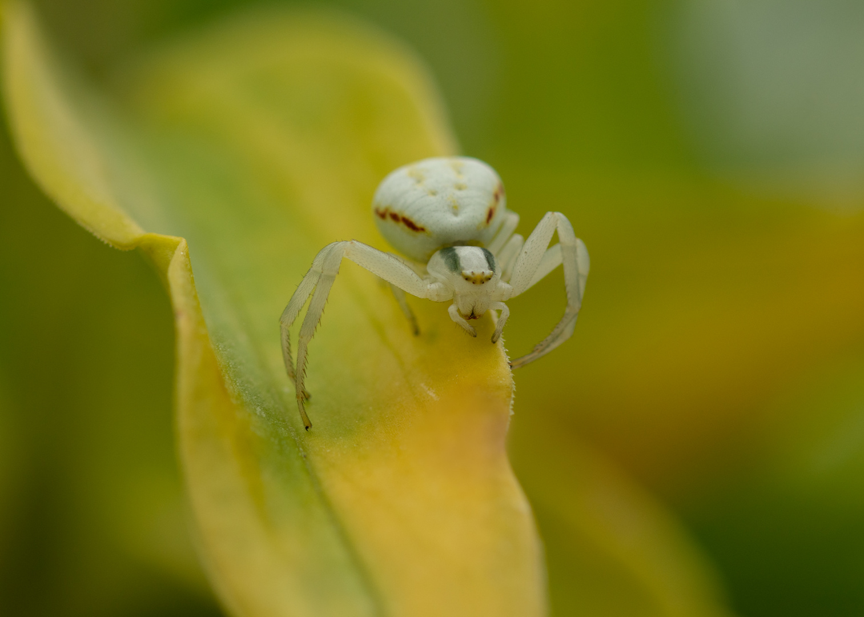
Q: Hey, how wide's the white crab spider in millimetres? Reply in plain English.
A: The physical width of the white crab spider comes out to 14 mm.
